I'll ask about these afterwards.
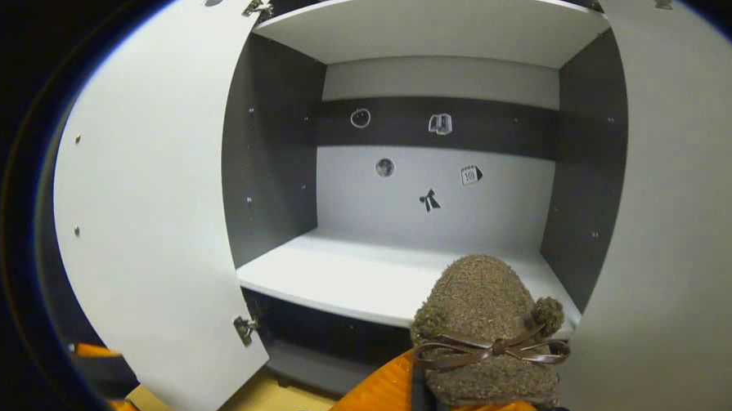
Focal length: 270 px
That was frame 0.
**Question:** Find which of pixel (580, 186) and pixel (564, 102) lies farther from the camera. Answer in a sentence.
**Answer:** Pixel (564, 102) is further.

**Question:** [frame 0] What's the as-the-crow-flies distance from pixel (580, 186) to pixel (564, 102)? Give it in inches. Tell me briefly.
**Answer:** Roughly 8.1in.

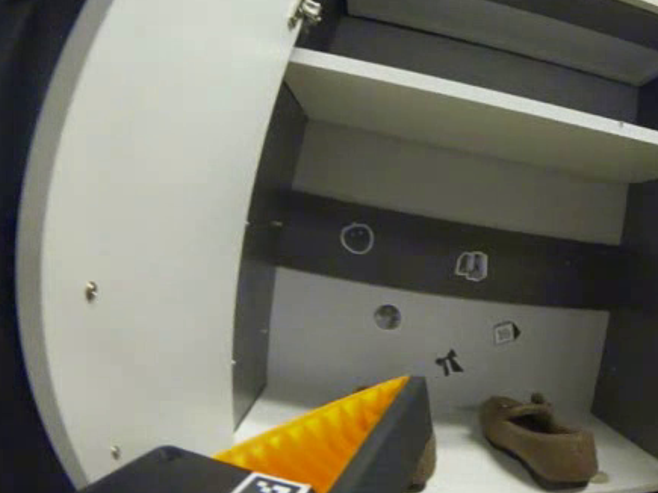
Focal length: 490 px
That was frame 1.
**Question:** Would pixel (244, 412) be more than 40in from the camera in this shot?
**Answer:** nope

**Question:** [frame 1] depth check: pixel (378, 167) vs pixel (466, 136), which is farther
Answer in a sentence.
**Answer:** I'd go with pixel (378, 167).

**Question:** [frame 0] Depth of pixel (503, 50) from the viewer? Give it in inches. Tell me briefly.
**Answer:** Approximately 14.0in.

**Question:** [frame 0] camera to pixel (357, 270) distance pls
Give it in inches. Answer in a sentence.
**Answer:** Pixel (357, 270) sits about 15.2in away.

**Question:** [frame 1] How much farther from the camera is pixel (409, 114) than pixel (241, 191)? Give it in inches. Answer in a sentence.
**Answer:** The gap is 5.2in.

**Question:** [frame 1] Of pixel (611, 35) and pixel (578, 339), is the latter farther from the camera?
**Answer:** yep

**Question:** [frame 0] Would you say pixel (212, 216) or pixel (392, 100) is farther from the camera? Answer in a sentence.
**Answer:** It's pixel (392, 100).

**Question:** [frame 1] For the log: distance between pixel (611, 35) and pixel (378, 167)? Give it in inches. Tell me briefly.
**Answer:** 14.7in or so.

